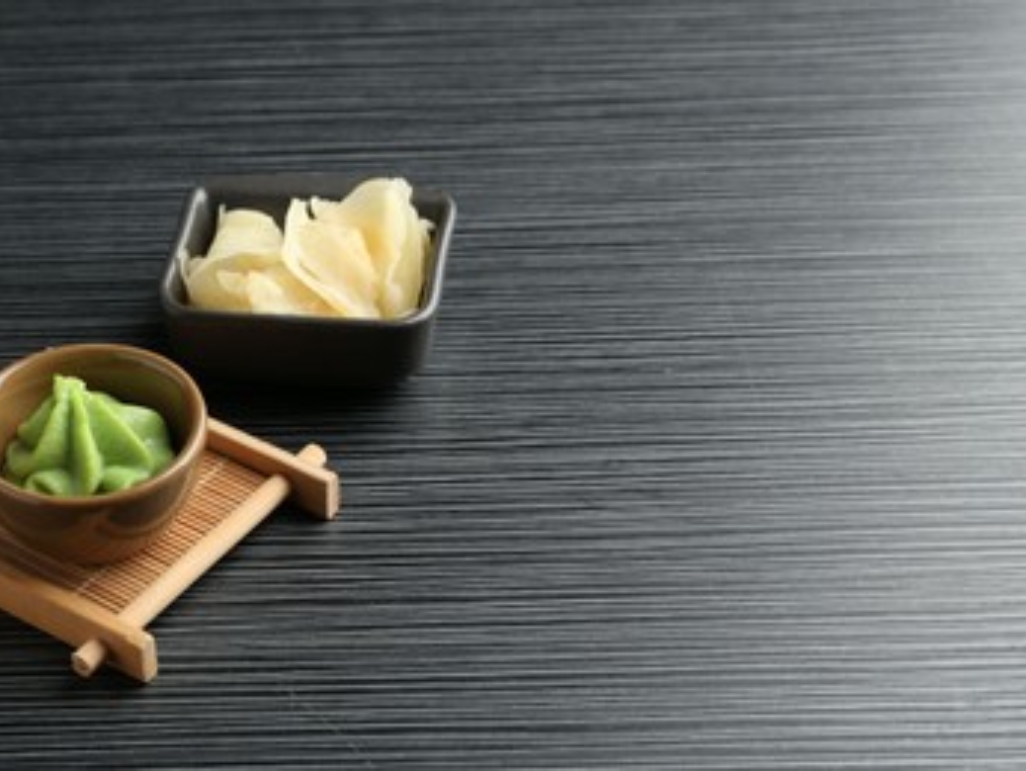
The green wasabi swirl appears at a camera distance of 82.1 cm.
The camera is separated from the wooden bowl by 81.3 cm.
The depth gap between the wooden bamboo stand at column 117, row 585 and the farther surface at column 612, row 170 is 18.2 cm.
